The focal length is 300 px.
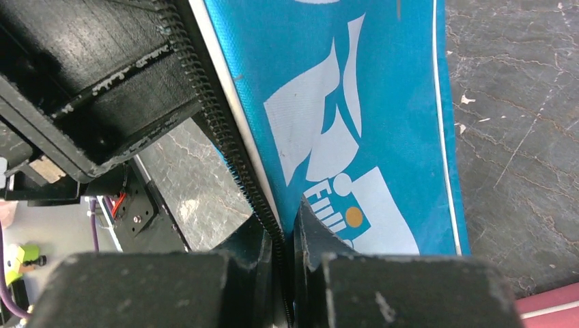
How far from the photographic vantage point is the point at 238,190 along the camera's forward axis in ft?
1.20

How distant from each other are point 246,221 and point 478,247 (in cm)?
22.7

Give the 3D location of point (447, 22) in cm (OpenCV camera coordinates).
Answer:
(14.5, -12.9, 26.5)

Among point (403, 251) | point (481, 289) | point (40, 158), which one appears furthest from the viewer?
point (403, 251)

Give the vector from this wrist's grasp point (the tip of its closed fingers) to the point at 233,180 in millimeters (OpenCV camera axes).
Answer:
(-67, 3, 222)

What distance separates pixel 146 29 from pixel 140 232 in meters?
0.41

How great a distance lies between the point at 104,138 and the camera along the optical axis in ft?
0.35

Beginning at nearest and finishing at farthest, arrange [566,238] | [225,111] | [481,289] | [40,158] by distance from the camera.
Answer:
[481,289] → [225,111] → [40,158] → [566,238]

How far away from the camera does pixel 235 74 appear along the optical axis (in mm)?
79

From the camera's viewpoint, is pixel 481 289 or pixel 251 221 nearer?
pixel 481 289

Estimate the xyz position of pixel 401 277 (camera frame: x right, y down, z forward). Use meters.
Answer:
(0.013, 0.012, 0.032)

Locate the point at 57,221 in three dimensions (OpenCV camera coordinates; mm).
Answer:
(-437, 107, 554)

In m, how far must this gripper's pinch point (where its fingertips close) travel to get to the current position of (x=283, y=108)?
0.06

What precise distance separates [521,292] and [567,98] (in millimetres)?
152

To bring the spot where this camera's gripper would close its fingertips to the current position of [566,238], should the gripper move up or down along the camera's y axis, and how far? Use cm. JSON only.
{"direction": "down", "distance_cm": 3.8}

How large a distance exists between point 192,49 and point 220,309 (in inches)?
2.40

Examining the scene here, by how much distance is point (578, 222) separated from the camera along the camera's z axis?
21.5 centimetres

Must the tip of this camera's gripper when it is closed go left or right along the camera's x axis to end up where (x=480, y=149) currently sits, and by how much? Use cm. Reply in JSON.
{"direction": "right", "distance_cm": 16.4}

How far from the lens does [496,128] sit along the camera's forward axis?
0.796ft

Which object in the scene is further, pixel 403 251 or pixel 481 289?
pixel 403 251

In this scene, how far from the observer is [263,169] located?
9.1 centimetres

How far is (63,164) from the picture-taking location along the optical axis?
101 mm

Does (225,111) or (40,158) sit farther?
(40,158)

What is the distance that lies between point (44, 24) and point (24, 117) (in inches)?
1.19

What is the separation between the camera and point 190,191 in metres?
0.40

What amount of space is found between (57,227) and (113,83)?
606mm

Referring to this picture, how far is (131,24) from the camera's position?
9.9cm
